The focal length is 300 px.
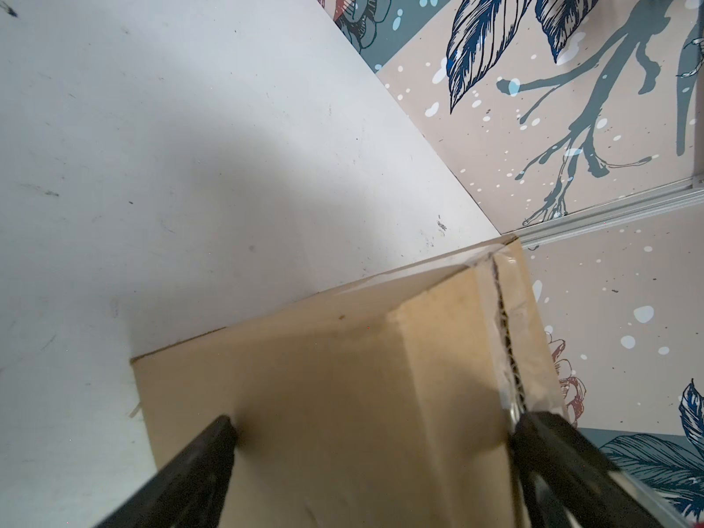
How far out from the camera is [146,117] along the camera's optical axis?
0.188m

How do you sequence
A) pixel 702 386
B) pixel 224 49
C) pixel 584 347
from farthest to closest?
pixel 584 347 > pixel 702 386 > pixel 224 49

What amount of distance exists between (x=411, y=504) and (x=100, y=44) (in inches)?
10.10

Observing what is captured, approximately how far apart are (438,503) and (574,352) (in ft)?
2.441

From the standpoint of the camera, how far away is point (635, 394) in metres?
0.530

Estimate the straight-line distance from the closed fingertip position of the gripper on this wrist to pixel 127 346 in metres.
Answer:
0.136

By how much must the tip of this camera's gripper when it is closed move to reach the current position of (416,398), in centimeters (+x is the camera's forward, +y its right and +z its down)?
(-3.4, 0.8, -2.3)

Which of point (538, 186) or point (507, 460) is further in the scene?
point (538, 186)

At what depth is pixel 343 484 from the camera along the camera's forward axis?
0.074 metres

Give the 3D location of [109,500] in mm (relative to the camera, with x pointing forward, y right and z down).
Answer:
(143, -108, 99)

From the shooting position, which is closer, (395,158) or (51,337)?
(51,337)

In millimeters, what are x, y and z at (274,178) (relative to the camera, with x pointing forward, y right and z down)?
(250, -64, -67)

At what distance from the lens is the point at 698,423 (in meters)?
0.463

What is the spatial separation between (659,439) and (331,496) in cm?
72.5

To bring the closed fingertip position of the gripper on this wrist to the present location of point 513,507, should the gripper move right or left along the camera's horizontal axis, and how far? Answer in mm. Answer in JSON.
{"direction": "right", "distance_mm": 39}

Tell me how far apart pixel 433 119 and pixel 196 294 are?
1.612ft

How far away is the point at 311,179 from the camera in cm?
28.2

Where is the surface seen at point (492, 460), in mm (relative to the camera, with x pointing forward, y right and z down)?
(77, 37, 48)

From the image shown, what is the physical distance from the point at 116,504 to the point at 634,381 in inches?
30.17

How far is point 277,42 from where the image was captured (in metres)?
0.288

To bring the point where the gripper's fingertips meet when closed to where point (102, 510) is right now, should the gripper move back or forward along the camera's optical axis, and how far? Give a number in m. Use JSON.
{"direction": "forward", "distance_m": 0.046}

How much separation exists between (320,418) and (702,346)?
2.489ft

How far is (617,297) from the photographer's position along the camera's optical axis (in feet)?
1.955

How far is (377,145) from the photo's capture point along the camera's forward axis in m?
0.384

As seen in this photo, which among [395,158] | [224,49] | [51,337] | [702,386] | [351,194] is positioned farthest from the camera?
[702,386]

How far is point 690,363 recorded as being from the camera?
490mm

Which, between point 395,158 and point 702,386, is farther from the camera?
point 702,386
